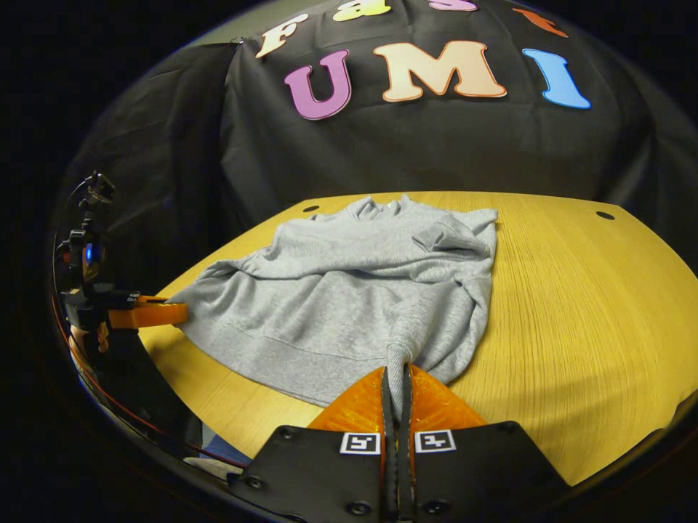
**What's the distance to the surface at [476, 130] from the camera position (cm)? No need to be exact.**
50 cm

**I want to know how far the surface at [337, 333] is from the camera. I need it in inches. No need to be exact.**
9 in

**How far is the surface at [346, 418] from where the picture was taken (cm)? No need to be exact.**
8 cm

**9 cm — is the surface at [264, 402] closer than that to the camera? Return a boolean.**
false

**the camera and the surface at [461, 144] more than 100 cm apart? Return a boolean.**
false

